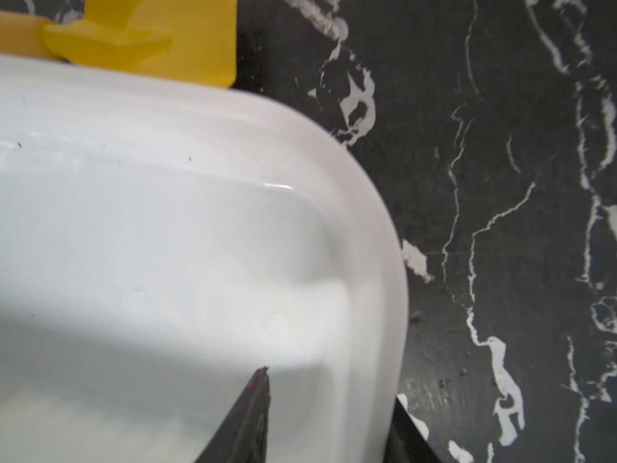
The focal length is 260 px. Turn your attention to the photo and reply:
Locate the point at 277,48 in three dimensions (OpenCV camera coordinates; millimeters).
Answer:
(-14, -80, 124)

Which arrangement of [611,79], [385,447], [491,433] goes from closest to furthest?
1. [385,447]
2. [611,79]
3. [491,433]

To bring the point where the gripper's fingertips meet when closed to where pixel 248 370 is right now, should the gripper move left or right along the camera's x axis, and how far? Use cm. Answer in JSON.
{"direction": "left", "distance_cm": 3.4}

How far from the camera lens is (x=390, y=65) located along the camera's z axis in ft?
0.382

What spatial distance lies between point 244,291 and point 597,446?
0.181m

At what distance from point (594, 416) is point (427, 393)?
0.248ft

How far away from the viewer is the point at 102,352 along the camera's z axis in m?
0.139

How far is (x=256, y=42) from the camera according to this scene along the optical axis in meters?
0.125

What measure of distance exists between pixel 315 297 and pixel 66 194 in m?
0.131

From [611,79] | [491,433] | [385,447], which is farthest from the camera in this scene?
[491,433]

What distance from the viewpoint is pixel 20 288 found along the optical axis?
0.142m

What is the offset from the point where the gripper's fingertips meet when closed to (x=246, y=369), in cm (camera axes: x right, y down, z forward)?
(-3.5, 1.2, 3.4)

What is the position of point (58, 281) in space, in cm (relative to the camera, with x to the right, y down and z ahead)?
(-12.8, 2.4, 13.8)

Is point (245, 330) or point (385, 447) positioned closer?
point (385, 447)

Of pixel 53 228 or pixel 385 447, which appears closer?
pixel 385 447

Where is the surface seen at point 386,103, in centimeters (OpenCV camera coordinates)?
(3.6, -5.4, 11.8)

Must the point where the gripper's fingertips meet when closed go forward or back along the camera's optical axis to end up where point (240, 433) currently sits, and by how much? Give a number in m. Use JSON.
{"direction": "back", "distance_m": 0.028}

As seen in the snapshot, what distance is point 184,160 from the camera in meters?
0.124

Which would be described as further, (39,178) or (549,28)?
(39,178)

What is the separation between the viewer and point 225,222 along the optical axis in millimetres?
125

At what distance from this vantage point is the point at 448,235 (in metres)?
0.119

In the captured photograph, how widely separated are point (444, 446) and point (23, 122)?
0.251m

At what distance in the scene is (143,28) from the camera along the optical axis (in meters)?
0.123

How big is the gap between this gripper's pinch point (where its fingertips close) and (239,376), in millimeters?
54

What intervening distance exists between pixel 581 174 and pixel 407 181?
0.073 metres

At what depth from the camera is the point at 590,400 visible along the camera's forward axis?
0.378 ft

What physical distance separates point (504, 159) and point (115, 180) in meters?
0.182
